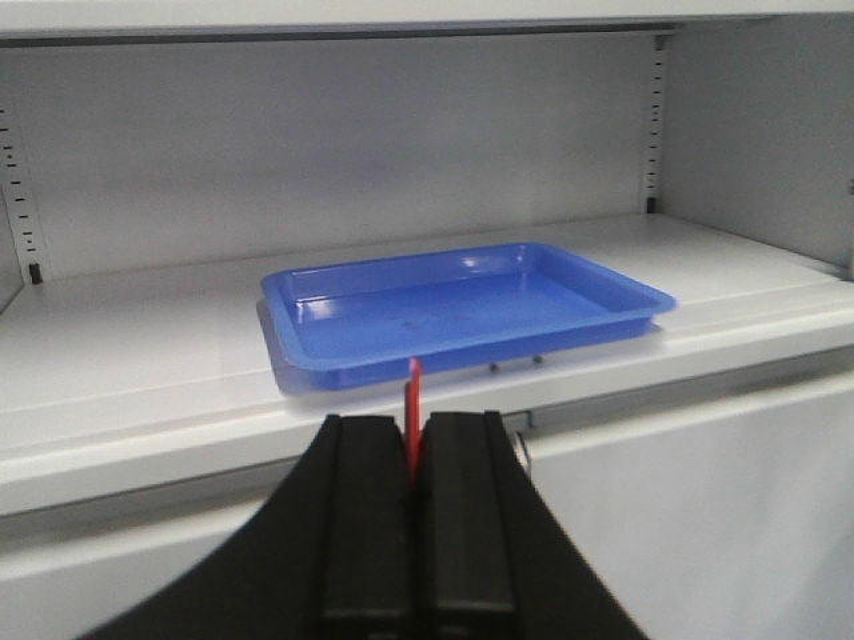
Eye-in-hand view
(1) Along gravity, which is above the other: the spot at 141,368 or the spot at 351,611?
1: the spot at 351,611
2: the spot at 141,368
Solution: 1: the spot at 351,611
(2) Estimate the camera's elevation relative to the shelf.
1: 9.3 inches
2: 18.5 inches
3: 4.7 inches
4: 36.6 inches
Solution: 1: 9.3 inches
